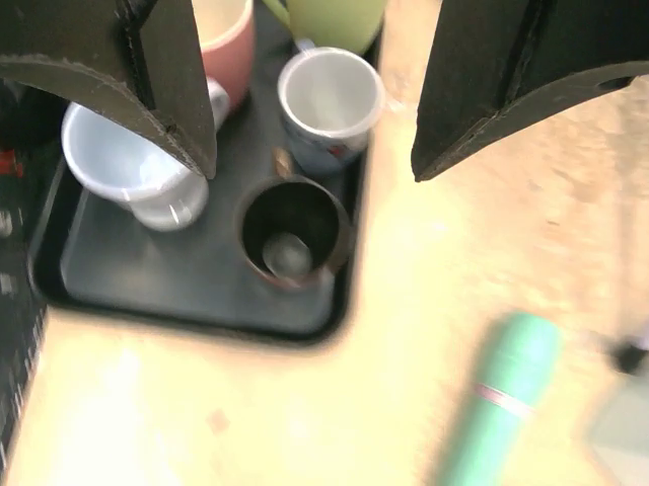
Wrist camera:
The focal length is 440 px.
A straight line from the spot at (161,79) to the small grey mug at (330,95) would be 9.2 inches long.
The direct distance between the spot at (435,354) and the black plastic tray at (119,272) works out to 10.0 inches.
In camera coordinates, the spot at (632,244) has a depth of 15.1 inches.
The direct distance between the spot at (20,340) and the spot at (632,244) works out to 19.6 inches.
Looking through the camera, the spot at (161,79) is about 3.4 inches away.
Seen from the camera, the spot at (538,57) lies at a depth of 2.9 inches.
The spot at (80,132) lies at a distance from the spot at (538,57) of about 10.8 inches.
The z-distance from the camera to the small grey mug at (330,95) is 12.1 inches.
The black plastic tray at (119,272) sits 13.0 inches from the camera.
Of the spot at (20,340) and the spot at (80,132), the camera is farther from the spot at (20,340).
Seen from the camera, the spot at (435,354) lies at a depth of 13.5 inches.
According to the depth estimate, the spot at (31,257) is 12.1 inches from the camera.
